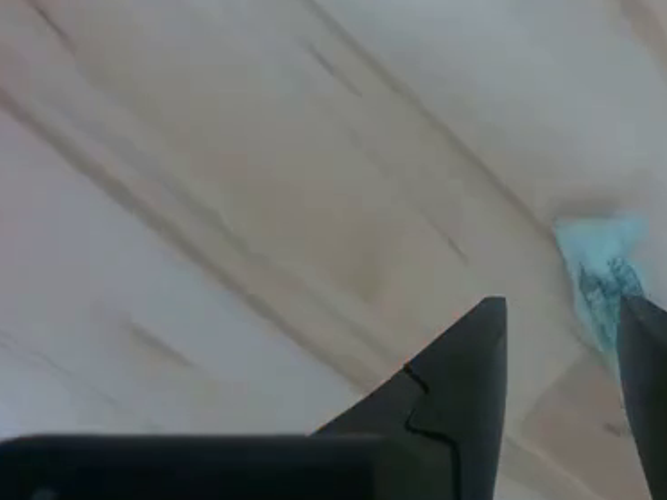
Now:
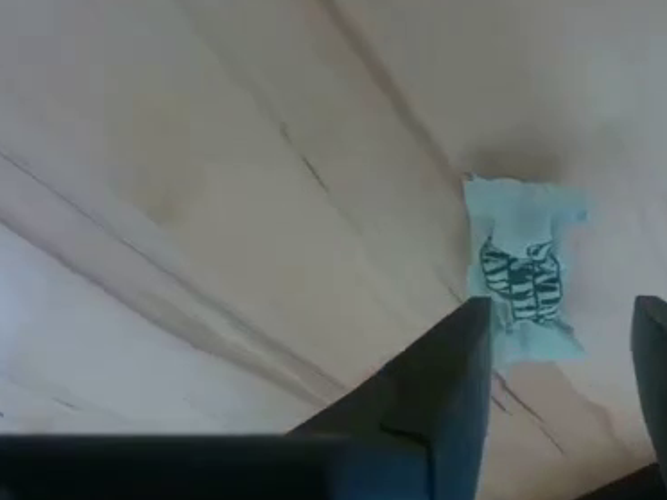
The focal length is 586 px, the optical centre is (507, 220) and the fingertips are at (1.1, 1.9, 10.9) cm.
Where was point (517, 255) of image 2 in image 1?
[604, 276]
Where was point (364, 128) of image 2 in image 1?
[478, 202]
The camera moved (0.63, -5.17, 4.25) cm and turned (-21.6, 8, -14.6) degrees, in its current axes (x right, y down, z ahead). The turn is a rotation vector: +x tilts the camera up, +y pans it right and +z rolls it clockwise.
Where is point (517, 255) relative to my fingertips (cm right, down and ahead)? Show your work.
In image 1: (604, 276)
Lens distortion: small
With the camera's turn undone = (604, 276) rotated by (21.6, -8, 14.6) degrees = (534, 66)
Shift in y = 66 - 255 = -189 px
Pixels from centre = 66 - 220 = -154 px
Depth = (focal length * move down - pixels from centre * move ahead) / shift = (586 * (-5.17) - (-154) * 4.25) / (-189) = (-3029.62 - (-654.5)) / (-189) = -2375.12 / (-189) = 12.6 cm
Right of the camera = (x - centre x) * depth / focal length = (517 - 507) * 12.6 / 586 = 0.2 cm
Down from the camera = (y - centre y) * depth / focal length = (255 - 220) * 12.6 / 586 = 0.8 cm
From the fingertips = (right, down, depth) - fingertips = (0.2, 0.8, 12.6) - (1.1, 1.9, 10.9) = (-0.9, -1.1, 1.7) cm
Between the fingers? no
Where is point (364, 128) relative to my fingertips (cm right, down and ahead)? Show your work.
In image 1: (478, 202)
Lens distortion: small
With the camera's turn undone = (478, 202) rotated by (21.6, -8, 14.6) degrees = (425, -52)
Shift in y = -52 - 128 = -180 px
Pixels from centre = -52 - 220 = -272 px
Depth = (focal length * move down - pixels from centre * move ahead) / shift = (586 * (-5.17) - (-272) * 4.25) / (-180) = (-3029.62 - (-1156)) / (-180) = -1873.62 / (-180) = 10.4 cm
Right of the camera = (x - centre x) * depth / focal length = (364 - 507) * 10.4 / 586 = -2.5 cm
Down from the camera = (y - centre y) * depth / focal length = (128 - 220) * 10.4 / 586 = -1.6 cm
From the fingertips = (right, down, depth) - fingertips = (-2.5, -1.6, 10.4) - (1.1, 1.9, 10.9) = (-3.6, -3.5, -0.5) cm
Between the fingers? no
